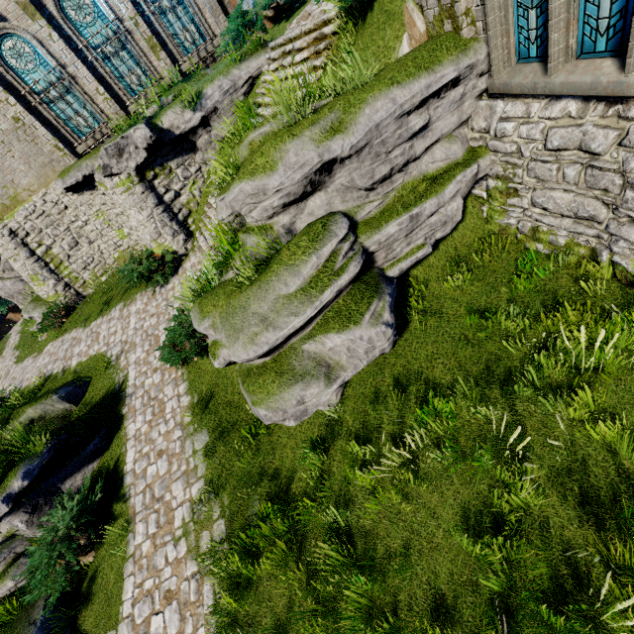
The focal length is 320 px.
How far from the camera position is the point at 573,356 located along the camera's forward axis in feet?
15.6

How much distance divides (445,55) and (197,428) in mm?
8684

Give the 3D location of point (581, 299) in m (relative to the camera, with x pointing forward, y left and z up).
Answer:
(5.38, -4.50, 0.29)

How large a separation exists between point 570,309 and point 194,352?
7.88 metres

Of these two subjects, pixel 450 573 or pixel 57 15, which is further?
pixel 57 15

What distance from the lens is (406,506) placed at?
480cm

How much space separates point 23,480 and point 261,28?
16015 millimetres

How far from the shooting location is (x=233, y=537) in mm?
5355

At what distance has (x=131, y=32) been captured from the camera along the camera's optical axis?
13.1 meters

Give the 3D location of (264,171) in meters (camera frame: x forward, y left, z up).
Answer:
(5.56, 0.91, 2.55)

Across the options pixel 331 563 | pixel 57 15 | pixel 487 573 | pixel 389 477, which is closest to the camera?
pixel 487 573

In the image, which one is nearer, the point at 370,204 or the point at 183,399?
the point at 370,204

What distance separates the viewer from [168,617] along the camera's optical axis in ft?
17.4

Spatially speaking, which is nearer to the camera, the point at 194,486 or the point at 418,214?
the point at 418,214

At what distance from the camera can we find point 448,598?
399 cm

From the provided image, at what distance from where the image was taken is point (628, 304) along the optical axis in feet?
16.4

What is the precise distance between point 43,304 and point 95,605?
15456 millimetres

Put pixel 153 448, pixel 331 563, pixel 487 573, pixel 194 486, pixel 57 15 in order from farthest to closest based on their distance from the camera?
pixel 57 15, pixel 153 448, pixel 194 486, pixel 331 563, pixel 487 573

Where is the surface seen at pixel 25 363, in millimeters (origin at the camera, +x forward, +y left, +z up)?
(16297, 14998, -2368)

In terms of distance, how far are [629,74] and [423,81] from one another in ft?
8.47

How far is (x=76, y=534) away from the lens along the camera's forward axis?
6.65 metres

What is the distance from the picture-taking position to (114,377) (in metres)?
10.2

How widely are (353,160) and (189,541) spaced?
297 inches
